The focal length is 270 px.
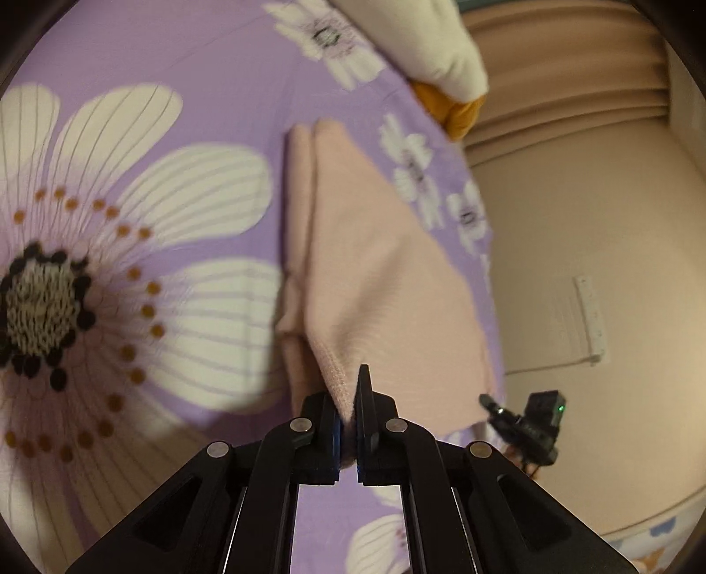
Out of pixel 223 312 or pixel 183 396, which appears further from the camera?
pixel 223 312

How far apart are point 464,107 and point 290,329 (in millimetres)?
583

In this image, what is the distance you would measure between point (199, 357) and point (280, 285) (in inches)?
2.32

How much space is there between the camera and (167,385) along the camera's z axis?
79 mm

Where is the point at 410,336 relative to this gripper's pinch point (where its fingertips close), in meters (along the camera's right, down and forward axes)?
(0.050, -0.006, 0.098)

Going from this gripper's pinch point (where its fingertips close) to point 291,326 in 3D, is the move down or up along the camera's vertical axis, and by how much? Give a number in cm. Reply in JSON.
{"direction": "up", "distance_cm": 2.3}

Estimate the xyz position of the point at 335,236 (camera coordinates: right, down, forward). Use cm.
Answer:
(-1.1, -4.3, 17.2)

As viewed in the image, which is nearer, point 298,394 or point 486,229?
point 298,394

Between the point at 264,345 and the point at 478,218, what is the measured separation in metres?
0.78

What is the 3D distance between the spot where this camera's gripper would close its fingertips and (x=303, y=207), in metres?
0.10

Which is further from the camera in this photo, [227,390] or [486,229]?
[486,229]

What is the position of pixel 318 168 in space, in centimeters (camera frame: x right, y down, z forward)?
(-2.4, -9.4, 17.5)

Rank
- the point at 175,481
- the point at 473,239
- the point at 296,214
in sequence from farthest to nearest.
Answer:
the point at 473,239 > the point at 296,214 > the point at 175,481

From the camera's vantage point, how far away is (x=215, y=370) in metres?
0.10

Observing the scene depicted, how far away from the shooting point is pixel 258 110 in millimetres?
153

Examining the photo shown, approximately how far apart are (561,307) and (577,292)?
0.12m

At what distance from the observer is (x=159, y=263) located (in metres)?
0.09

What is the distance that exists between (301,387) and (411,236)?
227 mm

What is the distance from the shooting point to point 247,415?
10.4 centimetres

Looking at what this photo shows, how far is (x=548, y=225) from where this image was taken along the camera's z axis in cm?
107.5

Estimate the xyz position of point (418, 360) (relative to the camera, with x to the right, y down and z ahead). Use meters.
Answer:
(0.058, 0.051, 0.231)

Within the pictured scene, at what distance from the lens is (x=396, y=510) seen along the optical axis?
0.546ft

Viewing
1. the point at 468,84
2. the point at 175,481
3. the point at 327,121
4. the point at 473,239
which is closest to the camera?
the point at 175,481

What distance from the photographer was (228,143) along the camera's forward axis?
0.13 meters

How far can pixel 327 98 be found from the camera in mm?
252

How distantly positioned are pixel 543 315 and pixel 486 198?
748 millimetres

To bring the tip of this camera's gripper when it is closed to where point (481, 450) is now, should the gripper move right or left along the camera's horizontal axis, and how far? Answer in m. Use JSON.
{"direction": "right", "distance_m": 0.038}
